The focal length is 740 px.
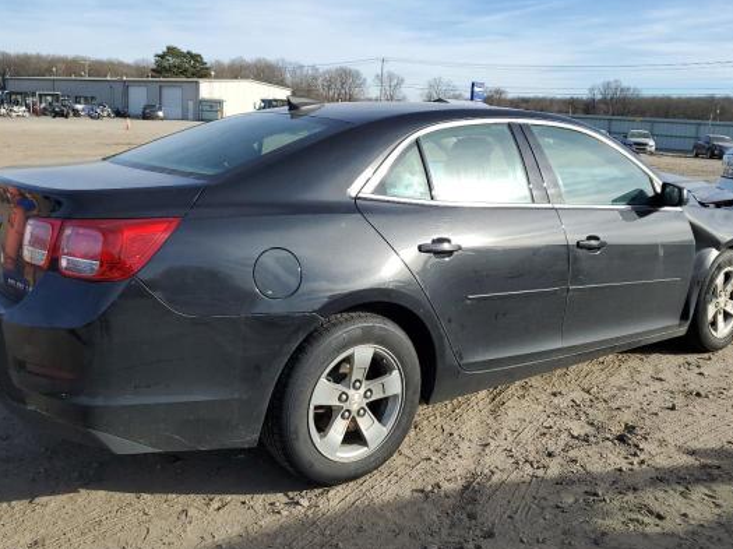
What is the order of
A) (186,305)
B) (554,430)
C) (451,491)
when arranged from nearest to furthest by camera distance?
(186,305) → (451,491) → (554,430)

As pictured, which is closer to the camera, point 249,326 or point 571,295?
point 249,326

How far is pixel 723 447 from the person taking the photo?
3.68 metres

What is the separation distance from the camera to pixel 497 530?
294cm

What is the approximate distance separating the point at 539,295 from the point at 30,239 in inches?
92.9

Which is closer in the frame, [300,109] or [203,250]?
[203,250]

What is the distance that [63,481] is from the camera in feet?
10.6

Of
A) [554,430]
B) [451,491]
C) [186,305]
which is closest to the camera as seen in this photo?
[186,305]

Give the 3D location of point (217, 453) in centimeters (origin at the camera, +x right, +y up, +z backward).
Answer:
(-71, -85, -353)

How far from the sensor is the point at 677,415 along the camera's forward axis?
4.07 meters

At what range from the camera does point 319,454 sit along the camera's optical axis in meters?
3.11

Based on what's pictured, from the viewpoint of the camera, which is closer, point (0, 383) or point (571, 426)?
point (0, 383)

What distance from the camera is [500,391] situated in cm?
435

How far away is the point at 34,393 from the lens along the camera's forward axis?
2.75 meters

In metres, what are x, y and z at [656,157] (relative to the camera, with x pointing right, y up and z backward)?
(17.79, 7.19, -44.77)

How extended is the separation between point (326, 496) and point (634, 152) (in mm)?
2813

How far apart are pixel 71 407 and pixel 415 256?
1.50 meters

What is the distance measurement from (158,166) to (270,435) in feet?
4.42

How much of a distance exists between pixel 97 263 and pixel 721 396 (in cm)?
360

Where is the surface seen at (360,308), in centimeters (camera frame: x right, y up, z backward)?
(-2, -14, -314)

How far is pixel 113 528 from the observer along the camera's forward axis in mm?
2894

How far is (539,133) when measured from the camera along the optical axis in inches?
157

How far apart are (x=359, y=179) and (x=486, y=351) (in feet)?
3.51
